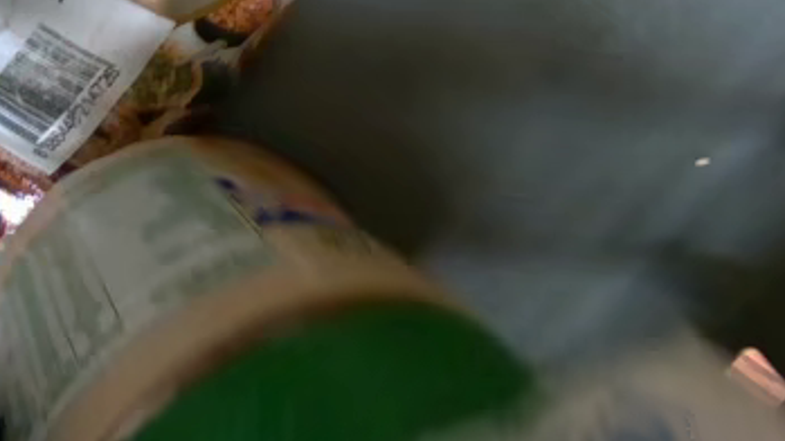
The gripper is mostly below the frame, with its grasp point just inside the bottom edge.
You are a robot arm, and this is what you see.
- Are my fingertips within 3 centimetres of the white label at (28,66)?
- nope
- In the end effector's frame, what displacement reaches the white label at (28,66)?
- 4.8 centimetres to the left; 3.6 centimetres up; 3.9 centimetres forward
